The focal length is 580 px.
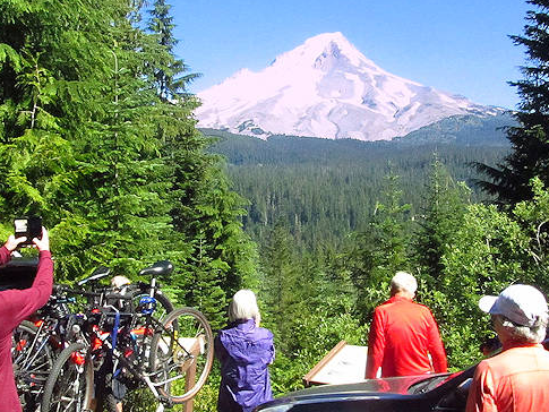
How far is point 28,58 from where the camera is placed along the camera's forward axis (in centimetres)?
1032

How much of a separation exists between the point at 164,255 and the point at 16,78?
777cm

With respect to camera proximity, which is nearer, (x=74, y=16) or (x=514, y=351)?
(x=514, y=351)

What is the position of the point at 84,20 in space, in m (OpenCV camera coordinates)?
(-4.01, -3.91, 12.65)

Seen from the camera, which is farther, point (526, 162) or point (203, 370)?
point (526, 162)

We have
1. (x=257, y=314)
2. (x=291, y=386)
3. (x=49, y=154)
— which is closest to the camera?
(x=257, y=314)

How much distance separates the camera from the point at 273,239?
6750cm

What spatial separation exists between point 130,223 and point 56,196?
309cm

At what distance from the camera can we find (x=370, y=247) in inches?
1311

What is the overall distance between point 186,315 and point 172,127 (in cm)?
1975

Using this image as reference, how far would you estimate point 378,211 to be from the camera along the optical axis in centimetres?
2956

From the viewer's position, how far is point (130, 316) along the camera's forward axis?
231 inches

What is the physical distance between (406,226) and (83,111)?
22566 mm

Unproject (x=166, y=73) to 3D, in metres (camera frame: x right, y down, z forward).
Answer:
(-4.94, -6.13, 27.33)

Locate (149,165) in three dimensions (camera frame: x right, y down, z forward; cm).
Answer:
(-289, -93, 1376)

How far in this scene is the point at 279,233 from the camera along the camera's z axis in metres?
67.6

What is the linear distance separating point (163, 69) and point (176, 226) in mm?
8092

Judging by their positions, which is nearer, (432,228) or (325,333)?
(325,333)

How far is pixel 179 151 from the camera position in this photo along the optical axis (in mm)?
29810

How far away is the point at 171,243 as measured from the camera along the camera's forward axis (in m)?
22.9

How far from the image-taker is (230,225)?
30833mm

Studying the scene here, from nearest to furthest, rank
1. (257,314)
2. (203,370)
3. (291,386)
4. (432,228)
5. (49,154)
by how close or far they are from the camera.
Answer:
(257,314)
(203,370)
(49,154)
(291,386)
(432,228)

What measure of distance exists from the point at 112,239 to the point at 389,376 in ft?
27.8
